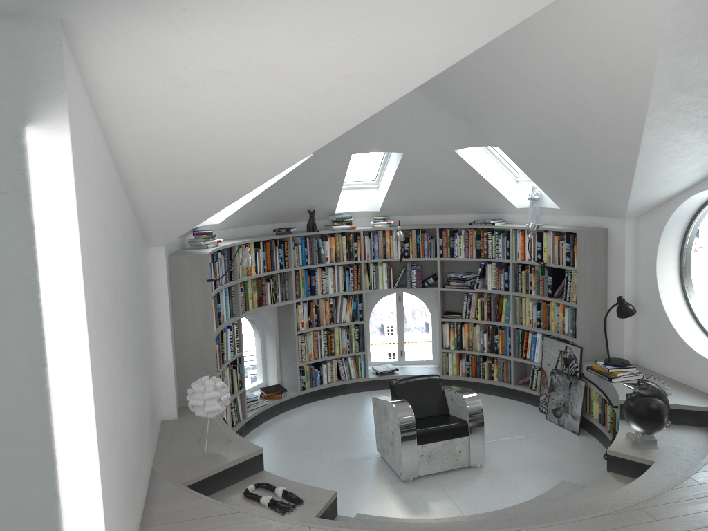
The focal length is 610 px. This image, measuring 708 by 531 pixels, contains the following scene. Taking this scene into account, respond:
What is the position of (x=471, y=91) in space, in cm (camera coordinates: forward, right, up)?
(503, 96, 128)

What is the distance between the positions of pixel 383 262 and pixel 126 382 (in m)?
4.66

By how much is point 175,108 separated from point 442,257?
496cm

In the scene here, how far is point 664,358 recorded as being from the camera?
5.78 meters

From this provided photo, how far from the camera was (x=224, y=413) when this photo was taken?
6036mm

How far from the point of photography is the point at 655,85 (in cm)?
348

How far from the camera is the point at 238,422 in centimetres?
642

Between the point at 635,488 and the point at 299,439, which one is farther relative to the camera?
the point at 299,439

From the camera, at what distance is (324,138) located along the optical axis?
3586 mm

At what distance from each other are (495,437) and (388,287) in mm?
2286

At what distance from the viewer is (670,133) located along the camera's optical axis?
4.17 metres

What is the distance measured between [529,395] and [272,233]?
3.53 metres

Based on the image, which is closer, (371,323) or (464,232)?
(464,232)

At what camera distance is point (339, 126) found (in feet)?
11.4

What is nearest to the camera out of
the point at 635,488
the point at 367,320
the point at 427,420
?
the point at 635,488

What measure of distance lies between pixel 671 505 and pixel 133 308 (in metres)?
3.44

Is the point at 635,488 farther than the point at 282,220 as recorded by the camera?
No

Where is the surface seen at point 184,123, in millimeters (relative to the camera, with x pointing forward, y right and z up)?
(3218, -891, 650)

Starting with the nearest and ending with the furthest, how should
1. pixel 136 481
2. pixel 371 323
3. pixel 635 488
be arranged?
pixel 136 481 → pixel 635 488 → pixel 371 323

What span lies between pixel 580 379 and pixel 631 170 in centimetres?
242

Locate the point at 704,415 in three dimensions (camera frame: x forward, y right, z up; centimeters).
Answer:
(502, 287, -138)

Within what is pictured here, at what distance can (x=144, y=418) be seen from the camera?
161 inches

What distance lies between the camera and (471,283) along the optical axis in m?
7.45
